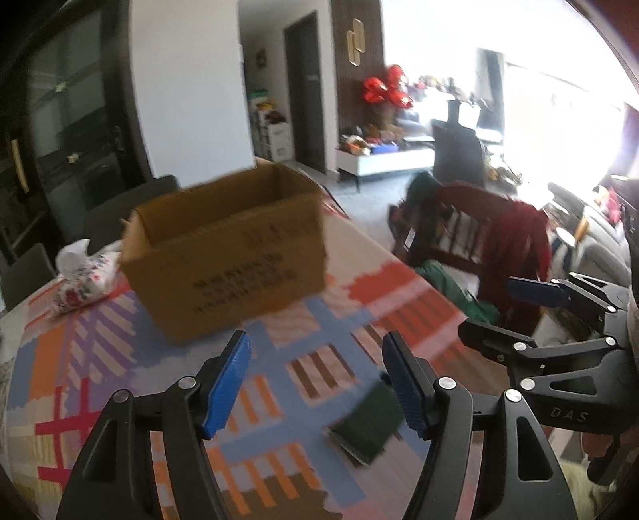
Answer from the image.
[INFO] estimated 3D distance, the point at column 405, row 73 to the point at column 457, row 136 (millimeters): 1886
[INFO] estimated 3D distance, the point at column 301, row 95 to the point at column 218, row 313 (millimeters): 3375
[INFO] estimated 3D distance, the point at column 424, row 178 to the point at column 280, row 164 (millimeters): 362
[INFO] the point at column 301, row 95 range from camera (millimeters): 2651
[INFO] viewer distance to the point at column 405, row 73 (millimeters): 2014
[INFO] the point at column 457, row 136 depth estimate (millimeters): 1010
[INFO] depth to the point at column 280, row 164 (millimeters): 337
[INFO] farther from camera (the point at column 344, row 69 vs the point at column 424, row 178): point at column 344, row 69
